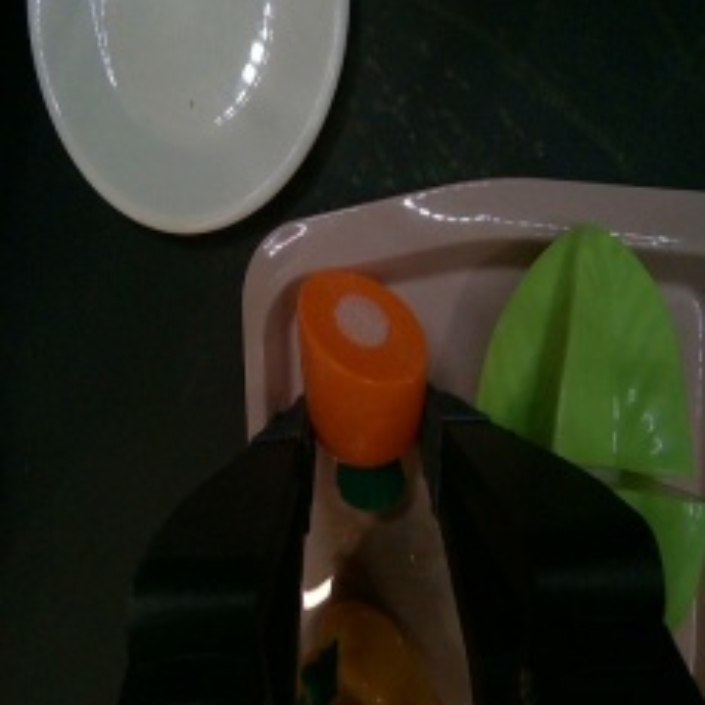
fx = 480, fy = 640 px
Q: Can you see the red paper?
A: No.
Q: Where in the image can you see the pinkish tray?
A: 289,289
Q: Give the pixel coordinates of a dark desk.
A: 44,400
Q: What is the depth value of the surface at 47,390? Tell me briefly.
A: I'd estimate 0.167 metres.
Q: Need depth of the empty white plate at 191,93 from the camera. Tell me briefly.
A: I'd estimate 0.148 metres.
